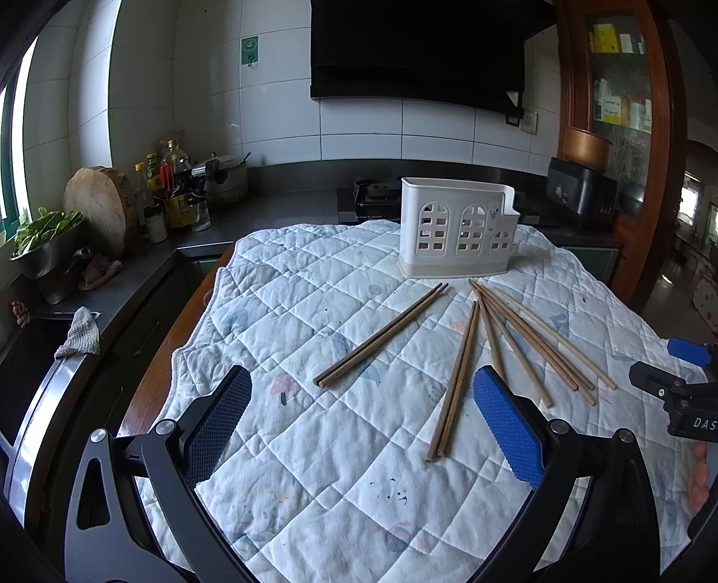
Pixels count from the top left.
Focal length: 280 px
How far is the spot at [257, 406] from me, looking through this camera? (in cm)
Approx. 22.7 centimetres
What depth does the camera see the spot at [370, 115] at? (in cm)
Approx. 94.6 centimetres
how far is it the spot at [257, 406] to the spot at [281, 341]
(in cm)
Approx. 9.3 centimetres
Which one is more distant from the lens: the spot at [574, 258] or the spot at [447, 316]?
The spot at [574, 258]
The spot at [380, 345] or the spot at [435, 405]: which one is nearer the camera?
The spot at [435, 405]
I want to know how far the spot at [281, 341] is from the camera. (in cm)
Approx. 30.6 centimetres
